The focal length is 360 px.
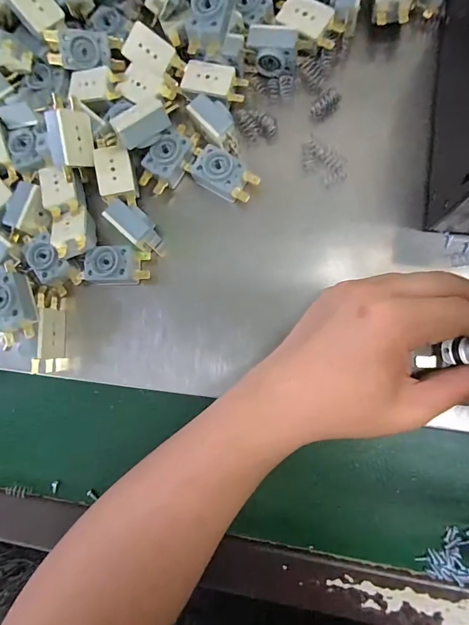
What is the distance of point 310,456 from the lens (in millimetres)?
275

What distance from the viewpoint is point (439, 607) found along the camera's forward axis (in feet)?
0.793

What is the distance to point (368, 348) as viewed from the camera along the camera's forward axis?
0.574 feet

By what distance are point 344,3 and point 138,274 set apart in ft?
0.811

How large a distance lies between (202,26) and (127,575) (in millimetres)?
369

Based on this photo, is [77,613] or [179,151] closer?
[77,613]

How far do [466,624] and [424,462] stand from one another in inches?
4.14

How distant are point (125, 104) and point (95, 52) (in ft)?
0.163

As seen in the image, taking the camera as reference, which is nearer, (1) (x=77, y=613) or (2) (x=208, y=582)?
(1) (x=77, y=613)

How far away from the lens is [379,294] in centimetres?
18.5

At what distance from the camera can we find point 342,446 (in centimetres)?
26.7

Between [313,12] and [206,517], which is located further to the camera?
[313,12]

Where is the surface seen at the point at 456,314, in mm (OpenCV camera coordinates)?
(115, 1, 186)

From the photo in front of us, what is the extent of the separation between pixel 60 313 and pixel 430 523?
31.2cm

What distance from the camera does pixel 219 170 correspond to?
26.4cm

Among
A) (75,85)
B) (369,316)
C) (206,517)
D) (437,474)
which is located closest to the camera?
(369,316)

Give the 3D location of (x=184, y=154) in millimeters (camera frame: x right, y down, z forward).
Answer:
(-39, -121, 277)

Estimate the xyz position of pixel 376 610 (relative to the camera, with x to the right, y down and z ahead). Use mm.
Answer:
(98, 206, 247)

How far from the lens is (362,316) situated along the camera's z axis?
180 mm

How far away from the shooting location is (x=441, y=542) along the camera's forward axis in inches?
9.74

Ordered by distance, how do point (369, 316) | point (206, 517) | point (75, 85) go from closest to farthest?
point (369, 316) → point (206, 517) → point (75, 85)

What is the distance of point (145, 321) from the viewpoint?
27.7 cm

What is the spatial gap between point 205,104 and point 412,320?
0.211 m
